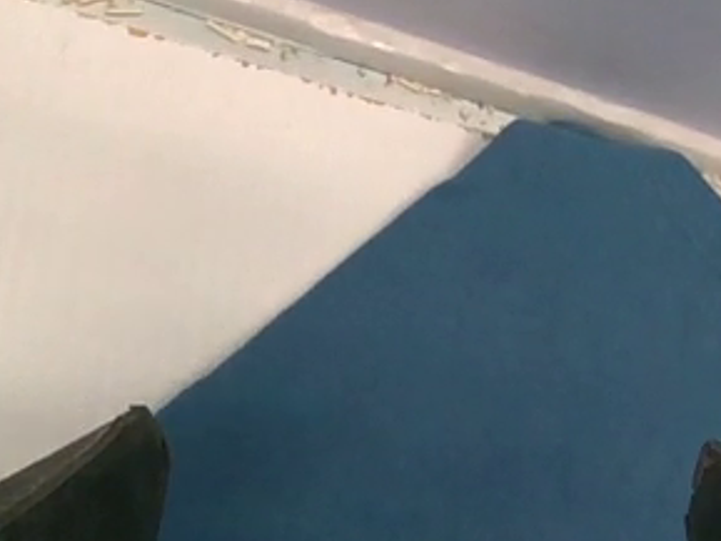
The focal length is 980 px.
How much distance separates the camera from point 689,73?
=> 25.6 centimeters
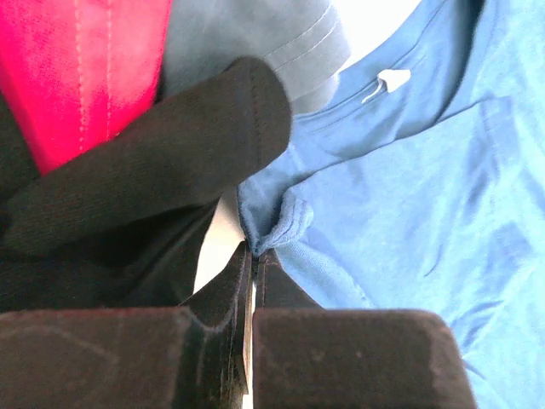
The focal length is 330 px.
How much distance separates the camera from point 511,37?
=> 24.5 centimeters
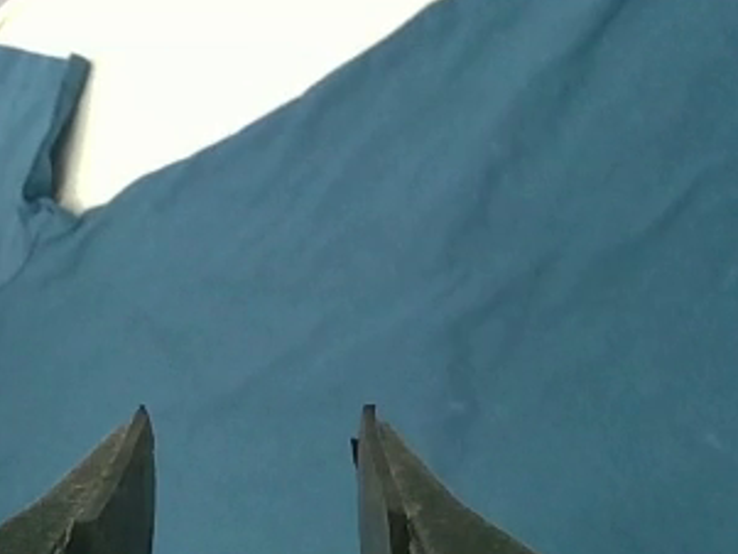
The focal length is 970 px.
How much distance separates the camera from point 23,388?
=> 49.1 centimeters
